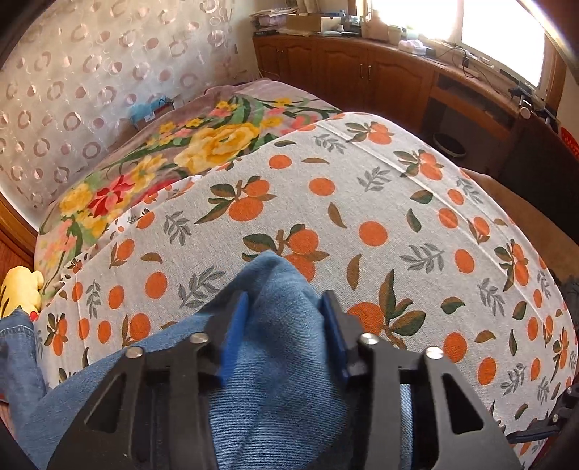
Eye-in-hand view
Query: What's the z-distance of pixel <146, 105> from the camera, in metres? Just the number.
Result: 1.179
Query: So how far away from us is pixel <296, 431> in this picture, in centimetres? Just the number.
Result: 6.8
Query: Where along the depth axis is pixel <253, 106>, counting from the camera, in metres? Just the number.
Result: 0.837
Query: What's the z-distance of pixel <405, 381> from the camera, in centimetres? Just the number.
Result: 6.5
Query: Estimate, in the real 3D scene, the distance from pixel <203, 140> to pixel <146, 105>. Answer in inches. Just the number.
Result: 42.2
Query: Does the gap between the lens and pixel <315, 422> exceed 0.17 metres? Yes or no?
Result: no
